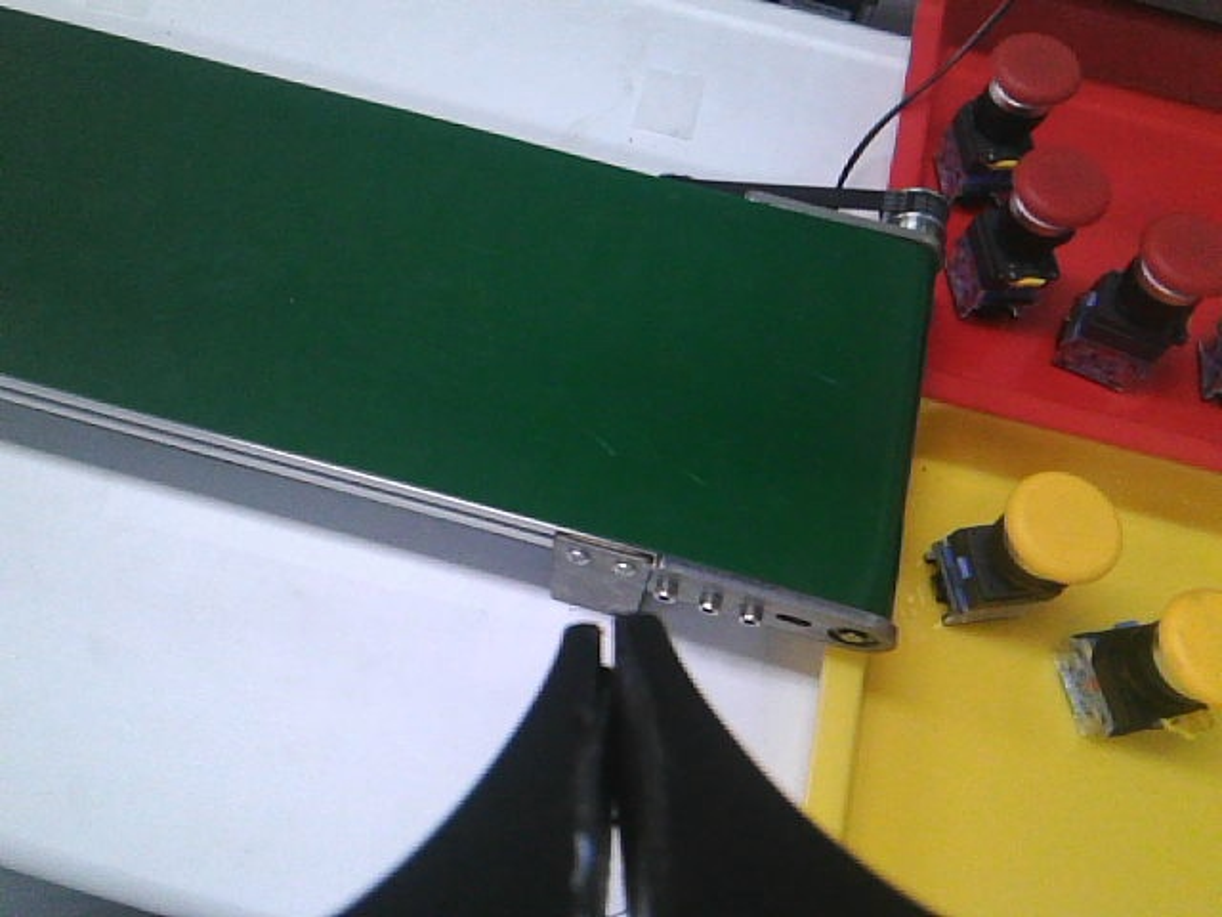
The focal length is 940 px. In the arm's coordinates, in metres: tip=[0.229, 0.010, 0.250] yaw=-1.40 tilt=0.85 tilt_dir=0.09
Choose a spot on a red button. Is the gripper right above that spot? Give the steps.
Red button: pixel (1037, 71)
Spot straight below the gripper: (567, 852)
Gap right in the picture ≈ 0.190 m
Gap up in the picture ≈ 0.290 m
Picture right, in the arm's axes = (cos(yaw), sin(yaw)) = (cos(-1.40), sin(-1.40)) = (0.170, -0.985)
Picture up, in the arm's axes = (-sin(yaw), cos(yaw)) = (0.985, 0.170)
Move = gap right × picture right + gap up × picture up = 0.190 × (0.170, -0.985) + 0.290 × (0.985, 0.170) = (0.318, -0.138) m
Goal = tip + move = (0.229, 0.010) + (0.318, -0.138) = (0.547, -0.128) m
Distance to move = √(0.318² + (-0.138)²) = 0.347 m
Lined up (within 0.02 m)? 0.347 ≥ 0.02, so no
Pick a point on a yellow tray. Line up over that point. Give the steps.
Yellow tray: pixel (957, 778)
Spot straight below the gripper: (567, 852)
Gap right in the picture ≈ 0.141 m
Gap up in the picture ≈ 0.024 m
Picture right, in the arm's axes = (cos(yaw), sin(yaw)) = (cos(-1.40), sin(-1.40)) = (0.170, -0.985)
Picture up, in the arm's axes = (-sin(yaw), cos(yaw)) = (0.985, 0.170)
Move = gap right × picture right + gap up × picture up = 0.141 × (0.170, -0.985) + 0.024 × (0.985, 0.170) = (0.048, -0.135) m
Goal = tip + move = (0.229, 0.010) + (0.048, -0.135) = (0.277, -0.125) m
Distance to move = √(0.048² + (-0.135)²) = 0.143 m
Lined up to begin with (within 0.02 m)? 0.143 ≥ 0.02, so no
